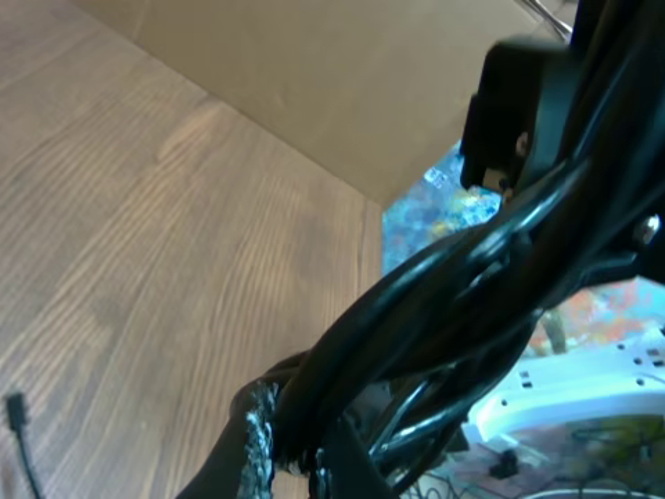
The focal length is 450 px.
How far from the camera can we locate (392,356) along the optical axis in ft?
0.29

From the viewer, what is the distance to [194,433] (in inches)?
17.54

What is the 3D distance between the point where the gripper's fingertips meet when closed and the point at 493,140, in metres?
0.14

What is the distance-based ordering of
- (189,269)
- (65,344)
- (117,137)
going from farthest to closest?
1. (117,137)
2. (189,269)
3. (65,344)

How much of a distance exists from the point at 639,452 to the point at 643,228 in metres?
1.53

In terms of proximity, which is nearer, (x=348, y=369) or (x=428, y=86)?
(x=348, y=369)

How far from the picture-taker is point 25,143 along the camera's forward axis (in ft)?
1.73

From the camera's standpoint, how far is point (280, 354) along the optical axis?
57.4cm

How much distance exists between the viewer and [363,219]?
0.90m

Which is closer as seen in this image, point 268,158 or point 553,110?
point 553,110

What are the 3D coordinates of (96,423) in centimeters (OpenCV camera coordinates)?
(-21.6, 15.9, 39.5)

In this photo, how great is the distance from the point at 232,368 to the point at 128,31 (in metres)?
0.65

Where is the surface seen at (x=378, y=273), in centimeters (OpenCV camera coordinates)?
(8.1, 4.4, 81.8)

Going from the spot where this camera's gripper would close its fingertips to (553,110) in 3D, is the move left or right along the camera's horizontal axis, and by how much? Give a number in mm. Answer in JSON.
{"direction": "right", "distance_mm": 73}

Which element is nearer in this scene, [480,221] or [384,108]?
[384,108]

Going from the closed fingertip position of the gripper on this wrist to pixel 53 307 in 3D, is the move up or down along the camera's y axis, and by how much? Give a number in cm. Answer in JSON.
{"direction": "down", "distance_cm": 2.4}

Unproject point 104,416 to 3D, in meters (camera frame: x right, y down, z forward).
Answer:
(-0.213, 0.156, 0.403)

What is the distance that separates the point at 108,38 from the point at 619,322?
130.9 centimetres

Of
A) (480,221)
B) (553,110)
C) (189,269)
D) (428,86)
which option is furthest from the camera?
(480,221)

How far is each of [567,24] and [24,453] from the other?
34.99 inches

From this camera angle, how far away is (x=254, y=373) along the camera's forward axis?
533 mm

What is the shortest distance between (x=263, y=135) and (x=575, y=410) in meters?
0.68

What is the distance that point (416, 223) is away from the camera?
1035mm

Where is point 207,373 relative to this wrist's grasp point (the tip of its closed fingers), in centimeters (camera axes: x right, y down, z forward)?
(-13.3, 10.5, 39.9)

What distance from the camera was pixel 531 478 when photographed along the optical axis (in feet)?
5.34

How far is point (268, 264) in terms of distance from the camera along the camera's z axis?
659 mm

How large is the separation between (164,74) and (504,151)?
2.499 ft
